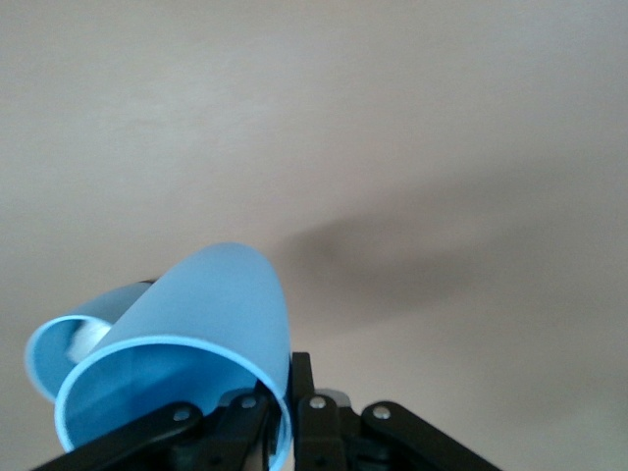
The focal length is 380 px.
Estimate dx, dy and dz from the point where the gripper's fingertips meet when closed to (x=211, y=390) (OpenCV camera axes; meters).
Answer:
(-0.038, 0.012, 0.012)

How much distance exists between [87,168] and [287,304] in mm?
223

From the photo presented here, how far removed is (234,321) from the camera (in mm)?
129

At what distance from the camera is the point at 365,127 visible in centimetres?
33.3

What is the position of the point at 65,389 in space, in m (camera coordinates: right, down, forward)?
(-0.083, 0.051, 0.125)

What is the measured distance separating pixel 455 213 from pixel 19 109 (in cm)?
40.2

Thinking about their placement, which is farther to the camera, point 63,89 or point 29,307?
point 29,307

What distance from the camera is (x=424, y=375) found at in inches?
15.19

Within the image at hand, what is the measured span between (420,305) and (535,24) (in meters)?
0.26

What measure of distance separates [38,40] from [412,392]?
1.553ft

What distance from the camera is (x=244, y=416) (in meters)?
0.11

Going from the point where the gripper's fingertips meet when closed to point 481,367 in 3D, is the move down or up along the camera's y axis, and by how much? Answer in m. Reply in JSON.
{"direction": "down", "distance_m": 0.073}

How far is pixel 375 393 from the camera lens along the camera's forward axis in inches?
15.40

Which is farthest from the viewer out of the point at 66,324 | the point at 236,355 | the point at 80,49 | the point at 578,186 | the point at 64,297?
the point at 64,297

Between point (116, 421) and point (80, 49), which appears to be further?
point (80, 49)

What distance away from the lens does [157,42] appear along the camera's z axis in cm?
32.0

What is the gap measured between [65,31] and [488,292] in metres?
0.45

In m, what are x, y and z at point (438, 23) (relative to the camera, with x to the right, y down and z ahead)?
(0.102, -0.179, 0.315)

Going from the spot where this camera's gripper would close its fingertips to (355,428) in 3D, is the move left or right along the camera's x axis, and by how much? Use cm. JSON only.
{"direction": "right", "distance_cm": 2.2}

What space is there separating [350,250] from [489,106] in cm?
17.6

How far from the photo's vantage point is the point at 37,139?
33.7 cm

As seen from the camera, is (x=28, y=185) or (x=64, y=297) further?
(x=64, y=297)

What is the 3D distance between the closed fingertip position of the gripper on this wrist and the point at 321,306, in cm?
20.7

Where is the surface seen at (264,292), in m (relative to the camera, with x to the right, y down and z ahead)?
(-0.022, 0.024, 0.162)

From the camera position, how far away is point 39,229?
0.35 m

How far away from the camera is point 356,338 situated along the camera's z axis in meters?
0.38

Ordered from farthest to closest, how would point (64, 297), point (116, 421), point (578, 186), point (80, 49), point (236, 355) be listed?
point (64, 297) → point (578, 186) → point (80, 49) → point (116, 421) → point (236, 355)
